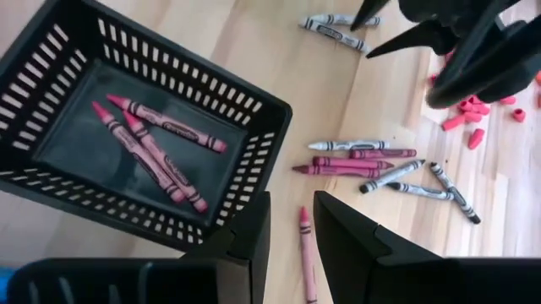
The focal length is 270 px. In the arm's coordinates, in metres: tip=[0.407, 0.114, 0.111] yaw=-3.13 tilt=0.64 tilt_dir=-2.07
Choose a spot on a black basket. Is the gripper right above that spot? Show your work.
Black basket: pixel (253, 110)
Spot straight below the gripper: (237, 202)
Offset right in the picture ≈ 0.008 m
Offset up in the picture ≈ 0.067 m
Picture right, in the arm's axes = (cos(yaw), sin(yaw)) = (cos(-3.13), sin(-3.13)) = (-1.000, -0.012)
Picture up, in the arm's axes = (-sin(yaw), cos(yaw)) = (0.012, -1.000)
Move = offset right · picture right + offset up · picture up = 0.008 · (-1.000, -0.012) + 0.067 · (0.012, -1.000) = (-0.007, -0.067) m
Target = tip + move = (0.407, 0.114) + (-0.007, -0.067) = (0.400, 0.047) m
Distance to move = √((-0.007)² + (-0.067)²) = 0.067 m
Lined up (within 0.02 m)? 0.067 ≥ 0.02, so no
